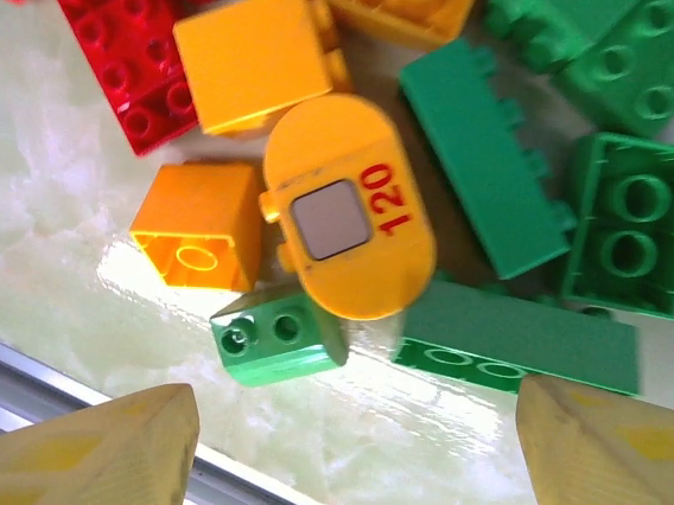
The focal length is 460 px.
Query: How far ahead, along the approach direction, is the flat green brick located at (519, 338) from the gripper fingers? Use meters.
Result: 0.030 meters
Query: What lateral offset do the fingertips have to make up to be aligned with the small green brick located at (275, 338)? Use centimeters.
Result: left 2.2 centimeters
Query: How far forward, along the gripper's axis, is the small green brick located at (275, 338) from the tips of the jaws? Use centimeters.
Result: 3.5 centimeters
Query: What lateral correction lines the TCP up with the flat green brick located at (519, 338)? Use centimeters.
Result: right 4.4 centimeters
